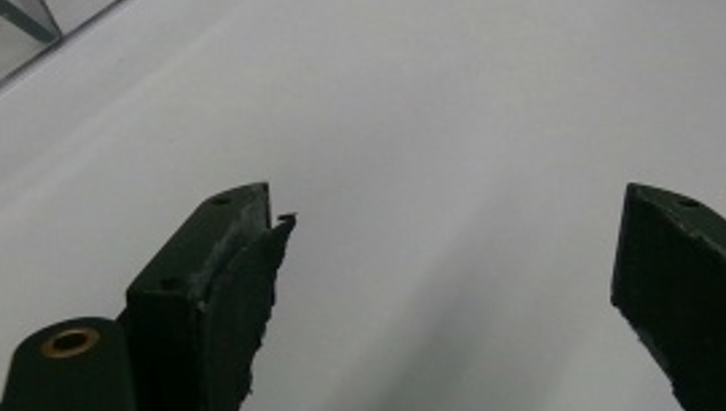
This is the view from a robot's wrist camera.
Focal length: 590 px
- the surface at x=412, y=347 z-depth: 6.5 inches
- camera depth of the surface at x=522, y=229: 7.2 inches
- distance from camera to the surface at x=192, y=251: 3.1 inches
